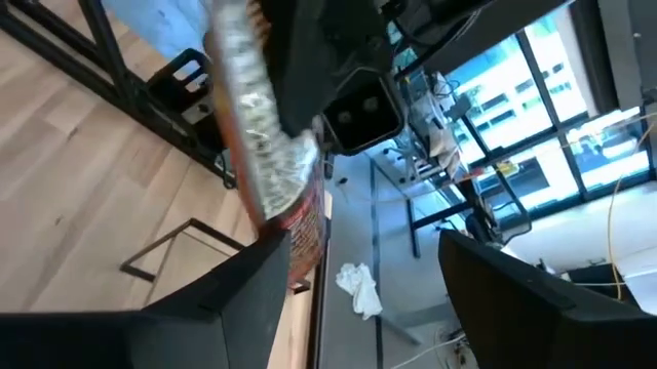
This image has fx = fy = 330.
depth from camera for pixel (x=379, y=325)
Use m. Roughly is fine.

Approximately 2.3 m.

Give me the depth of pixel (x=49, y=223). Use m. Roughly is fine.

Approximately 0.4 m.

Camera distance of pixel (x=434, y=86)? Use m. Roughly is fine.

Approximately 2.6 m.

